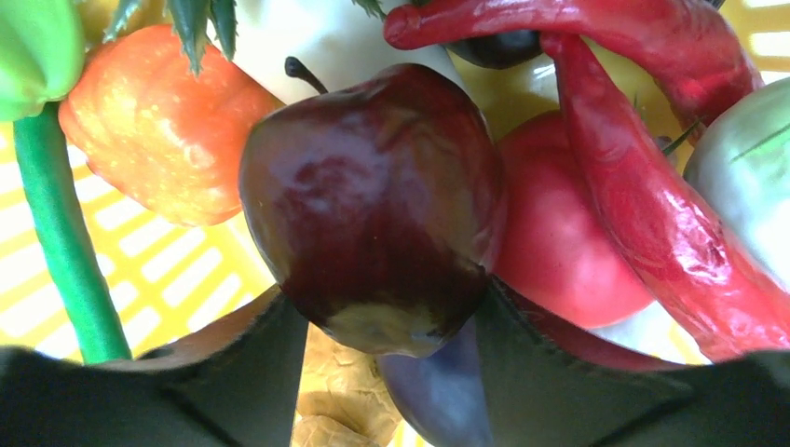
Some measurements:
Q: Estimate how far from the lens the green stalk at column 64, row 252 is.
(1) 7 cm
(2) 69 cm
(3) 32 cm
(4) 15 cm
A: 4
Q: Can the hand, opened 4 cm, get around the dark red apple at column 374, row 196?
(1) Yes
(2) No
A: 2
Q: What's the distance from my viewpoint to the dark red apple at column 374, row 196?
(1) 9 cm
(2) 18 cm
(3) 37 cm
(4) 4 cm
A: 1
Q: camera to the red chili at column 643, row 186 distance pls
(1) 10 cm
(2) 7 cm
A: 1
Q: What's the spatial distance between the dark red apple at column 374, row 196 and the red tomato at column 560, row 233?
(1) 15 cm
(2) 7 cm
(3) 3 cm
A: 2
